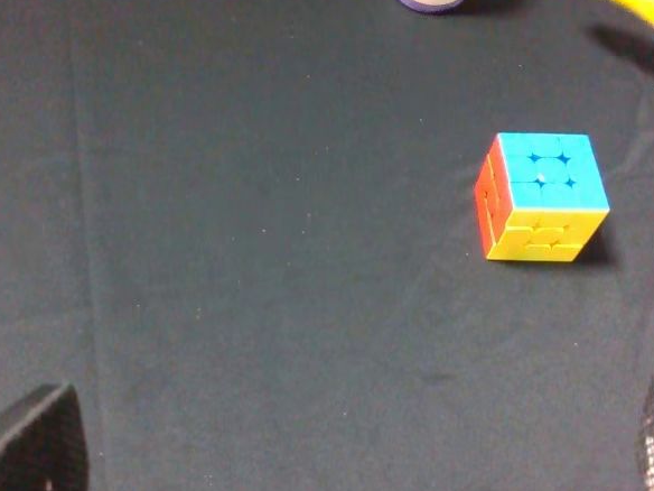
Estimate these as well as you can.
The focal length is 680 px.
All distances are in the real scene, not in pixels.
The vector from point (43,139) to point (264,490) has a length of 259 millimeters.
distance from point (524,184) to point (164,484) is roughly 247 millimeters
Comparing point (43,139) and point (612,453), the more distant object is point (43,139).
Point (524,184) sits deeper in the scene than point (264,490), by 51 millimeters.
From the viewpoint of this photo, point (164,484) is 329 millimeters away.
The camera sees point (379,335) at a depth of 383 millimeters.
